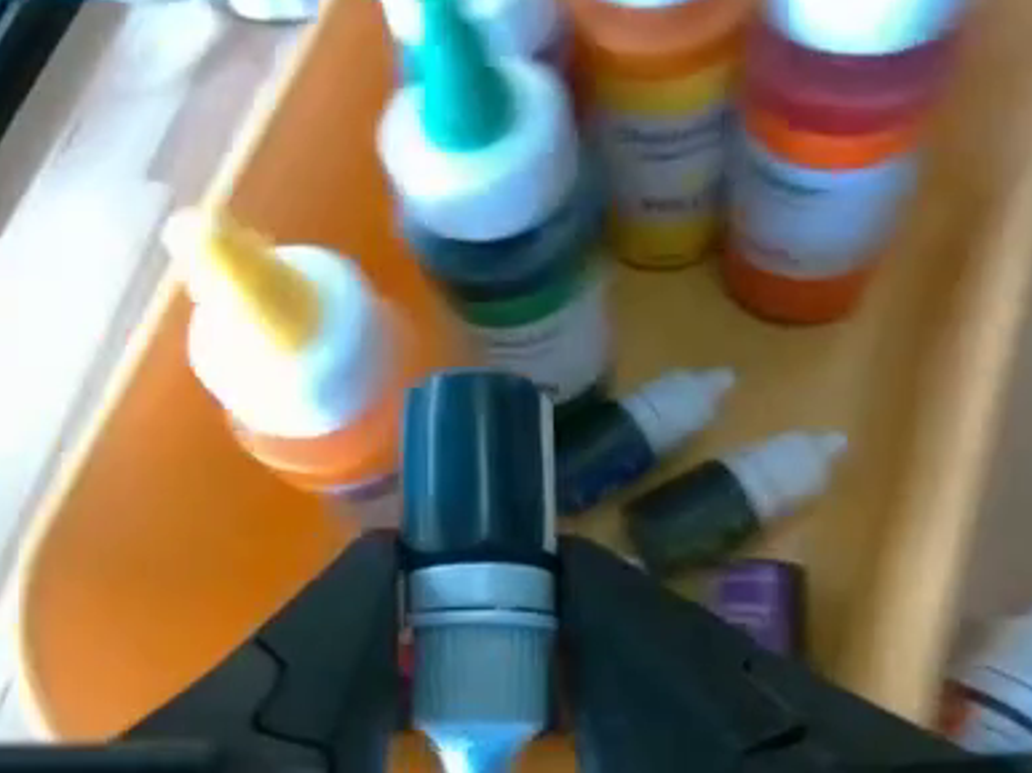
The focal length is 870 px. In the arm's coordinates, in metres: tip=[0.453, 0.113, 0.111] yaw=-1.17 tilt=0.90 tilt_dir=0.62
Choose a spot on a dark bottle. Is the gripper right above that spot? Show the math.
Dark bottle: pixel (479, 541)
Spot straight below the gripper: (489, 576)
Offset right in the image ~ 0.001 m
Offset up in the image ~ -0.002 m
Image right, in the arm's axes = (cos(yaw), sin(yaw)) = (cos(-1.17), sin(-1.17)) = (0.390, -0.921)
Image up, in the arm's axes = (-sin(yaw), cos(yaw)) = (0.921, 0.390)
Move = offset right * image right + offset up * image up = 0.001 * (0.390, -0.921) + (-0.002) * (0.921, 0.390) = (-0.001, -0.002) m
Target = tip + move = (0.453, 0.113) + (-0.001, -0.002) = (0.452, 0.111) m
Length of the move = sqrt((-0.001)**2 + (-0.002)**2) = 0.002 m
Lined up (within 0.02 m)? 0.002 < 0.02, so yes
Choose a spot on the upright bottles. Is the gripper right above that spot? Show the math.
Upright bottles: pixel (672, 100)
Spot straight below the gripper: (489, 576)
Offset right in the image ~ 0.037 m
Offset up in the image ~ 0.103 m
Image right, in the arm's axes = (cos(yaw), sin(yaw)) = (cos(-1.17), sin(-1.17)) = (0.390, -0.921)
Image up, in the arm's axes = (-sin(yaw), cos(yaw)) = (0.921, 0.390)
Move = offset right * image right + offset up * image up = 0.037 * (0.390, -0.921) + 0.103 * (0.921, 0.390) = (0.109, 0.006) m
Target = tip + move = (0.453, 0.113) + (0.109, 0.006) = (0.562, 0.119) m
Length of the move = sqrt(0.109**2 + 0.006**2) = 0.109 m
Lined up (within 0.02 m)? 0.109 >= 0.02, so no
